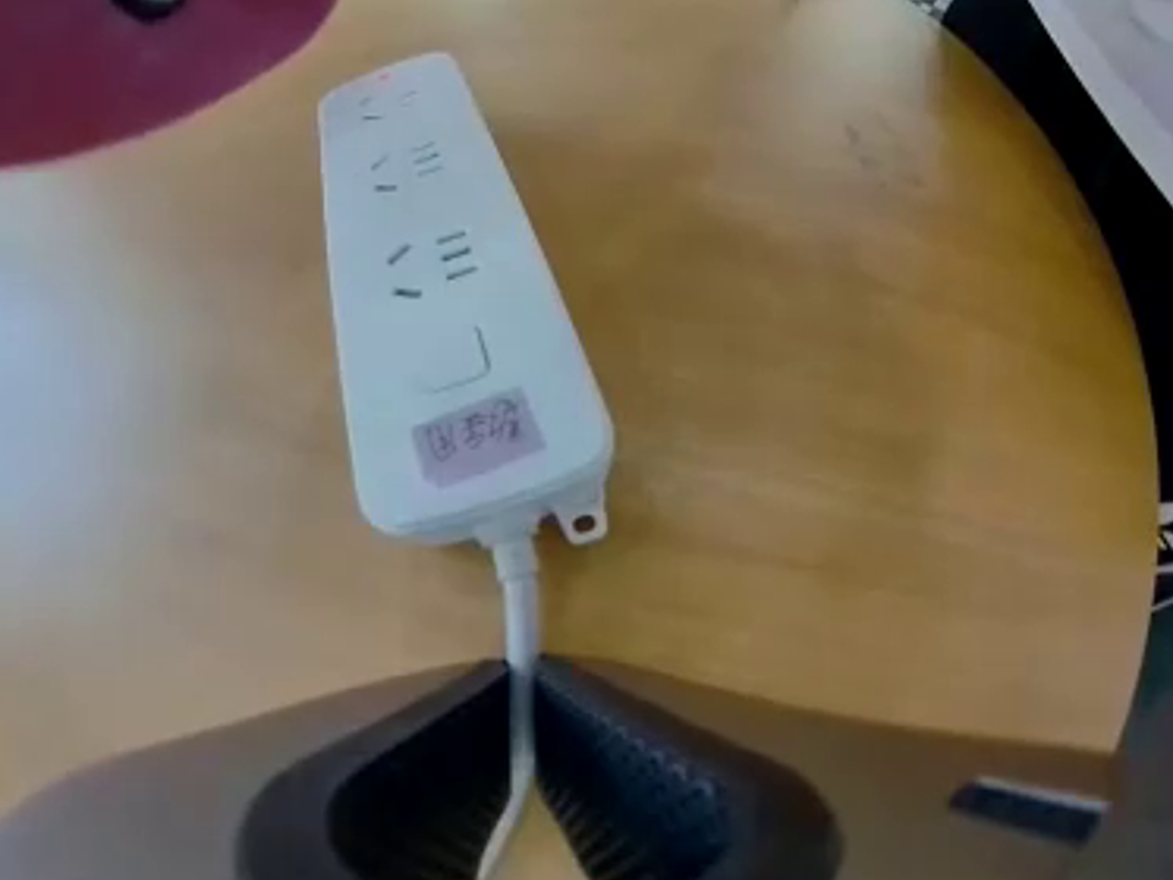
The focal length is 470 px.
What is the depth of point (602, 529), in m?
0.110
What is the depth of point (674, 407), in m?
0.119
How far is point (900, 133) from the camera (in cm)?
14.2
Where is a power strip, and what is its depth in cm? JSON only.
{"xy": [435, 315], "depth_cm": 10.4}
